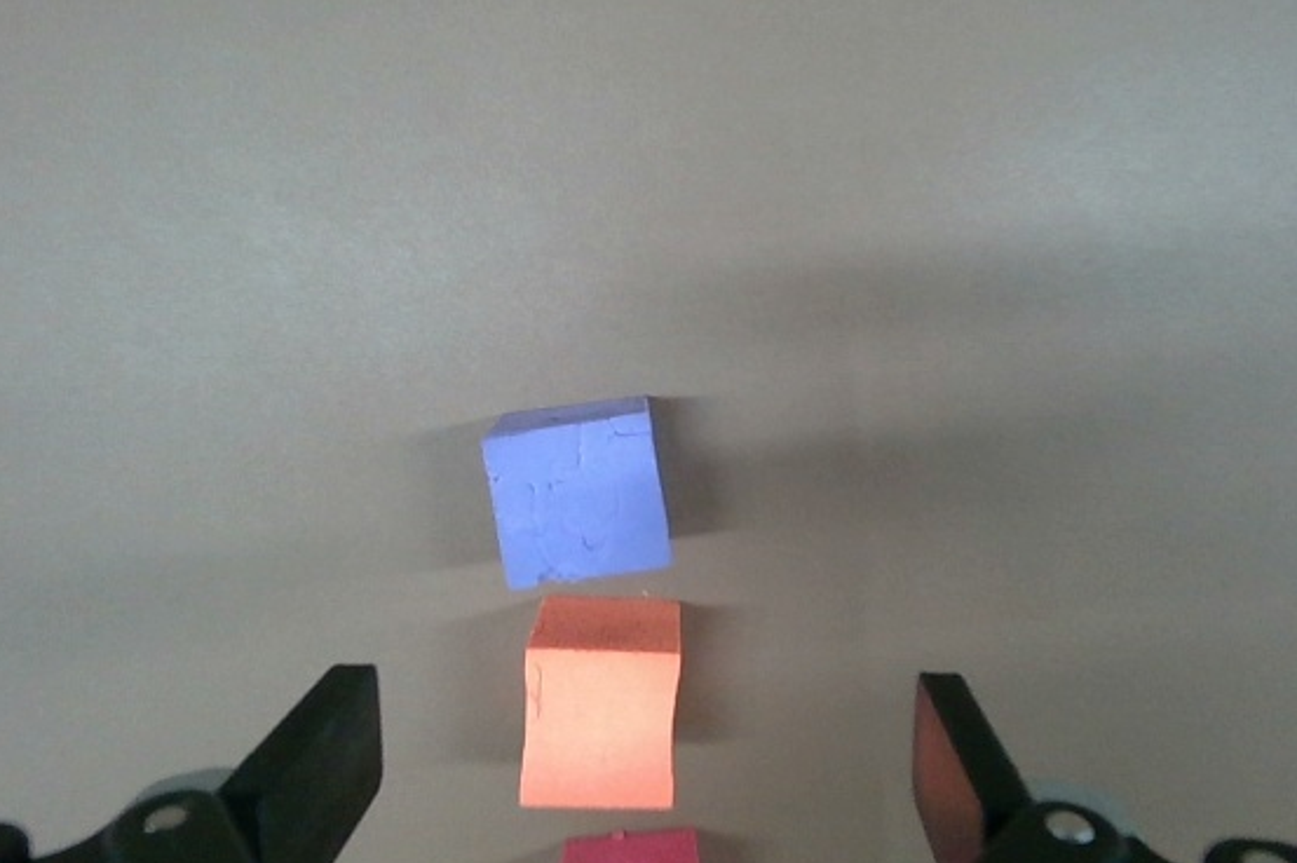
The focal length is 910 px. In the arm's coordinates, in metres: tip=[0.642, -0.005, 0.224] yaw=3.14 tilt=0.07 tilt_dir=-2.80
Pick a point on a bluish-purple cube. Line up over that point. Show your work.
Bluish-purple cube: pixel (575, 486)
Where the gripper would land: (649, 519)
Gap right in the image ≈ -0.026 m
Gap up in the image ≈ 0.013 m
Image right, in the arm's axes = (cos(yaw), sin(yaw)) = (cos(3.14), sin(3.14)) = (-1.000, 0.002)
Image up, in the arm's axes = (-sin(yaw), cos(yaw)) = (-0.002, -1.000)
Move = gap right × image right + gap up × image up = -0.026 × (-1.000, 0.002) + 0.013 × (-0.002, -1.000) = (0.026, -0.013) m
Target = tip + move = (0.642, -0.005) + (0.026, -0.013) = (0.668, -0.018) m
Distance to move = √(0.026² + (-0.013)²) = 0.029 m
Lined up already (within 0.02 m)? 0.029 ≥ 0.02, so no
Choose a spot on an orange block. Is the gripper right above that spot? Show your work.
Orange block: pixel (575, 692)
Where the gripper would land: (649, 519)
Gap right in the image ≈ -0.013 m
Gap up in the image ≈ 0.007 m, ignoring height (the point only appears below the landing spot because of the viewpoint)
Image right, in the arm's axes = (cos(yaw), sin(yaw)) = (cos(3.14), sin(3.14)) = (-1.000, 0.002)
Image up, in the arm's axes = (-sin(yaw), cos(yaw)) = (-0.002, -1.000)
Move = gap right × image right + gap up × image up = -0.013 × (-1.000, 0.002) + 0.007 × (-0.002, -1.000) = (0.013, -0.007) m
Target = tip + move = (0.642, -0.005) + (0.013, -0.007) = (0.655, -0.012) m
Distance to move = √(0.013² + (-0.007)²) = 0.015 m
Lined up (within 0.02 m)? 0.015 < 0.02, so yes
